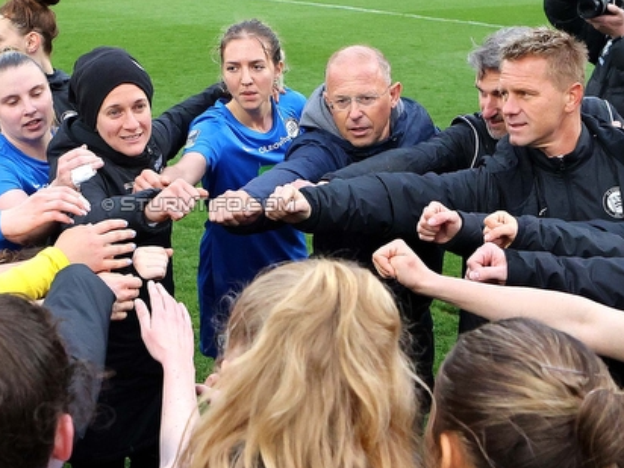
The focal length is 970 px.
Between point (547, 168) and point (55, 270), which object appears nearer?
point (55, 270)

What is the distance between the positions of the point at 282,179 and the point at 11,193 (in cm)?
111

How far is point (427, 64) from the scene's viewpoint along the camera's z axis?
14.2 metres

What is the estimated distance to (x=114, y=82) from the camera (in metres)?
3.67

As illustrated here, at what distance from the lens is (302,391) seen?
1.63m

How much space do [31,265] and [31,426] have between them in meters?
1.33

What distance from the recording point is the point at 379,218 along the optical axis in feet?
11.8

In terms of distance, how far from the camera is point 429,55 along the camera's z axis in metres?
14.9

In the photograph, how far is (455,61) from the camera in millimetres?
14446

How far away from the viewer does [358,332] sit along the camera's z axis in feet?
5.58

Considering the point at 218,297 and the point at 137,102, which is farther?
the point at 218,297

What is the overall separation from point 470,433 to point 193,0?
21.8 m

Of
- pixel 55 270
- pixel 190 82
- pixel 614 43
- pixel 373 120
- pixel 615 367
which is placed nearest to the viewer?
pixel 55 270

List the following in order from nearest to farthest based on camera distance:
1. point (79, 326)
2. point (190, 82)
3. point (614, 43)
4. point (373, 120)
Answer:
point (79, 326) → point (373, 120) → point (614, 43) → point (190, 82)

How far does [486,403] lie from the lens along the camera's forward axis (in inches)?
67.2

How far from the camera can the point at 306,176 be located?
159 inches

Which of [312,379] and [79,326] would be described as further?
[79,326]

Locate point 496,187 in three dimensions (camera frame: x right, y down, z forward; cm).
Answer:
(71, -19, 389)

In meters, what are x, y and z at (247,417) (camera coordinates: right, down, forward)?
(-0.11, 0.31, 1.66)

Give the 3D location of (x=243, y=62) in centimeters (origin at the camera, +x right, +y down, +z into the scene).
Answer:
(-33, -82, 460)

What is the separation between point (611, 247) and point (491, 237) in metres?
0.40

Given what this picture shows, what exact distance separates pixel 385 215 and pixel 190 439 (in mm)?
1945

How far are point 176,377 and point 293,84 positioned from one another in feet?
35.1
